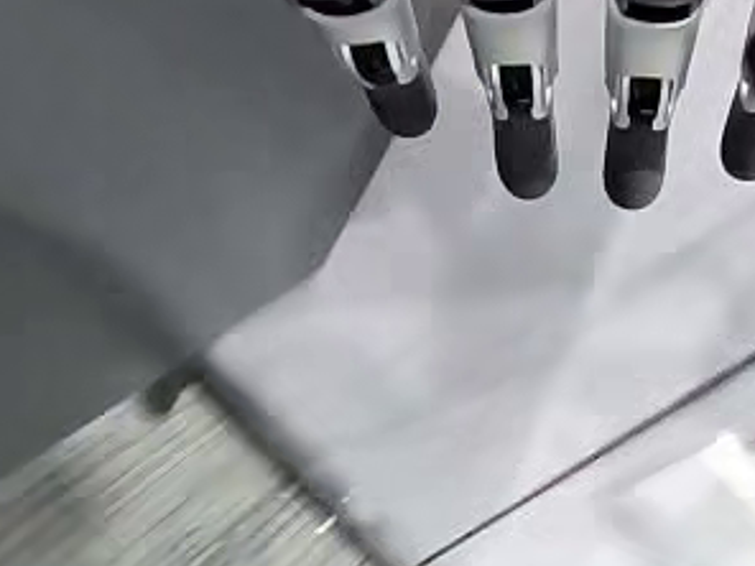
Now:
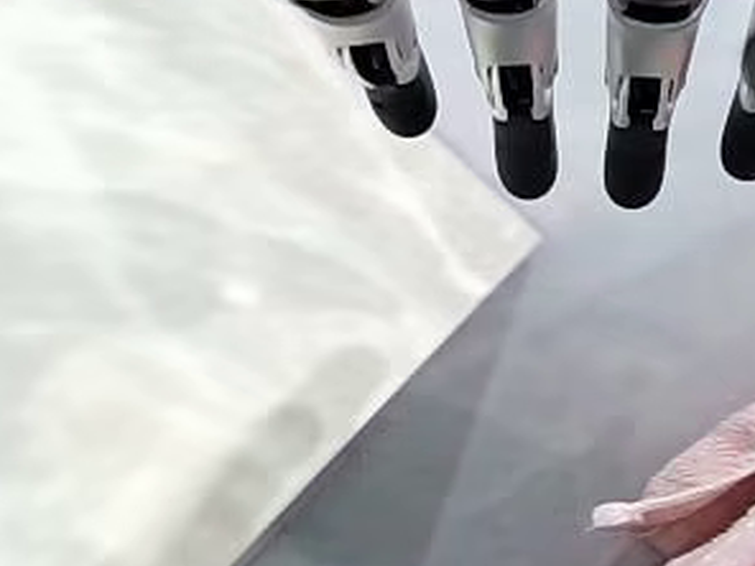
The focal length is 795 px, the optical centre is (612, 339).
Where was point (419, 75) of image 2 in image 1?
on the gripper
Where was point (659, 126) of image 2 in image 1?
on the gripper
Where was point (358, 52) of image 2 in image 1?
on the gripper
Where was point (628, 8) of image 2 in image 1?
on the gripper
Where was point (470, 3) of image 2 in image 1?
on the gripper
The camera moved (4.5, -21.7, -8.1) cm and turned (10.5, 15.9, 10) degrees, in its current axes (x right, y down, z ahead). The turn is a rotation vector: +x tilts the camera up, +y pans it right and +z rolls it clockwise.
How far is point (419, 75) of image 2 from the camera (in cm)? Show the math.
Match in image 1: it moves with the camera, so can't triangulate
Depth ≈ 15.9 cm
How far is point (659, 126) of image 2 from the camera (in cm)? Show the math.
Match in image 1: it moves with the camera, so can't triangulate
Depth ≈ 16.9 cm
